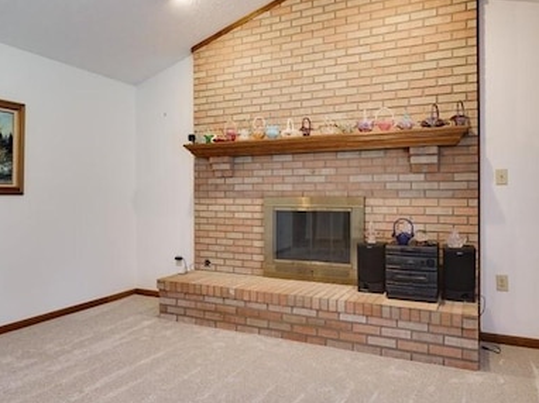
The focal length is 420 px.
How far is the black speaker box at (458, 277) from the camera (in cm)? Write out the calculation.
Opposite edges: (465, 245), (464, 301)
Physical span ~ 38.9 cm
Span in pixels = sqrt((465 - 464)**2 + (301 - 245)**2) = 56 px
Distance from the camera = focal length * physical span / span in pixels = 420 * 38.9 / 56 = 291.8 cm
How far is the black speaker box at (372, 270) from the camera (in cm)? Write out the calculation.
Opposite edges: (371, 242), (371, 292)
Physical span ~ 37.1 cm
Span in pixels = 292 - 242 = 50 px
Distance from the camera = focal length * physical span / span in pixels = 420 * 37.1 / 50 = 311.6 cm
